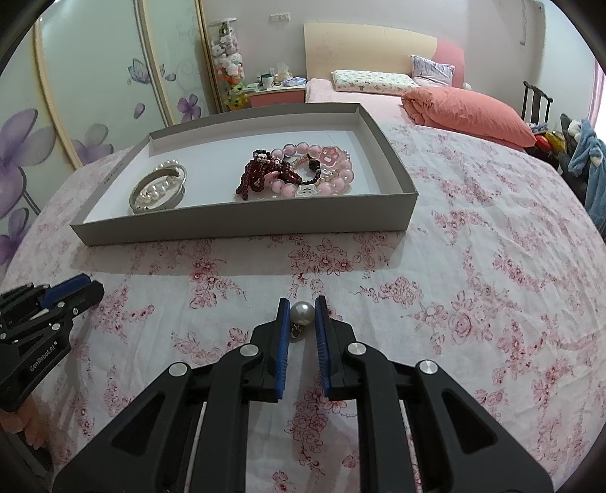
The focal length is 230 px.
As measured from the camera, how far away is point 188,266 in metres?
0.154

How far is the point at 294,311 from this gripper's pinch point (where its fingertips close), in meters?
0.012

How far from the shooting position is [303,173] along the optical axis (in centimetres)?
21.1

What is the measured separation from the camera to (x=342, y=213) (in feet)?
0.478

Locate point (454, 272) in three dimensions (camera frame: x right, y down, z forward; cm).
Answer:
(10.3, 1.8, 13.5)

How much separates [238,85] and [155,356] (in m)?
2.139

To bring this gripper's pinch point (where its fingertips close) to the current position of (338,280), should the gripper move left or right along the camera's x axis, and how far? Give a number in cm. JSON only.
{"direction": "right", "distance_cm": 2.1}

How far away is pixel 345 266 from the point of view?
0.479 feet

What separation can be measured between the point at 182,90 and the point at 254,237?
5.963ft

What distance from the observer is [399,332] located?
0.379ft

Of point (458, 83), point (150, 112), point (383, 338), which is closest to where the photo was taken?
point (383, 338)

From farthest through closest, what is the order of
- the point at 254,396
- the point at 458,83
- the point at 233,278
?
the point at 458,83 → the point at 233,278 → the point at 254,396

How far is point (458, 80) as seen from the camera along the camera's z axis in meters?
1.369

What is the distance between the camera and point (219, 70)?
4.896 ft

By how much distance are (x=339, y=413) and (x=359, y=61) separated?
2.199m

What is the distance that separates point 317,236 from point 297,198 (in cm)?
3.6

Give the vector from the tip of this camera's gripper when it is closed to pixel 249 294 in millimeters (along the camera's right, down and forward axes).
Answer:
(-33, -7, 8)

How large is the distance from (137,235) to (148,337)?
9.1 cm

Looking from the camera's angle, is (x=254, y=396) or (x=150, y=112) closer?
(x=254, y=396)

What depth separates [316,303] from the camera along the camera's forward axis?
0.114 m

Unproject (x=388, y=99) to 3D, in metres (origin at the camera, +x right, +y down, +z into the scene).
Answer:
(0.571, -0.983, 1.265)

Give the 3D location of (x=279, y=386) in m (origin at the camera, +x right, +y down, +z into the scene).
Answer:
(-0.007, 0.042, 0.061)

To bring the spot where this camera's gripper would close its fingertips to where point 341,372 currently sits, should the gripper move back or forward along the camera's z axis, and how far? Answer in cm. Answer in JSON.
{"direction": "back", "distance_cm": 6.3}

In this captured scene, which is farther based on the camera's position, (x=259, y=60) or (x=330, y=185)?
(x=259, y=60)

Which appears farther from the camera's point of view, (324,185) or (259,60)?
(259,60)

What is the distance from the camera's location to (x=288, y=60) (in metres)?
1.573

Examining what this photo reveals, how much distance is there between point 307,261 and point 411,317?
74mm
